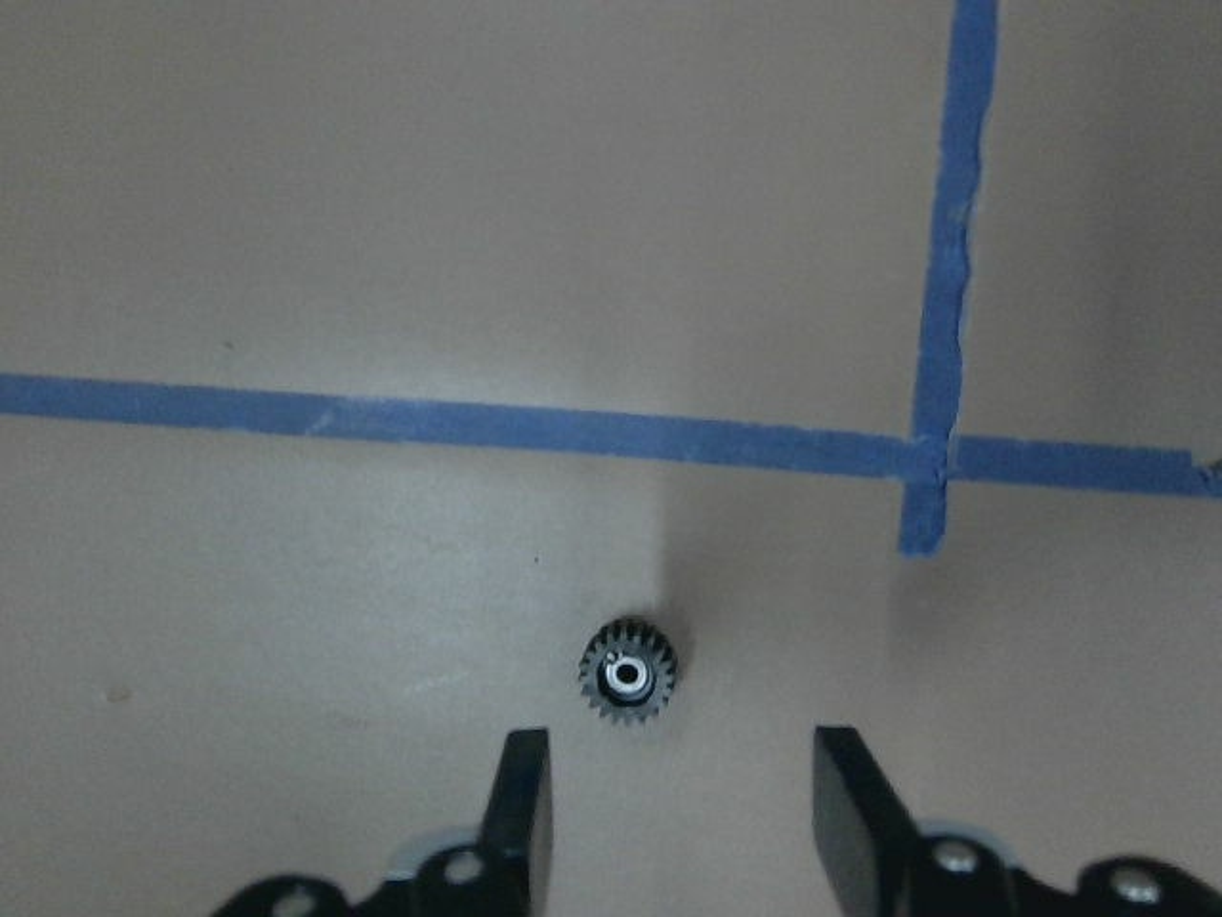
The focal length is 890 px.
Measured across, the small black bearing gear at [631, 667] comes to 2.3 centimetres.
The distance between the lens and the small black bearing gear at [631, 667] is 20.7 centimetres.
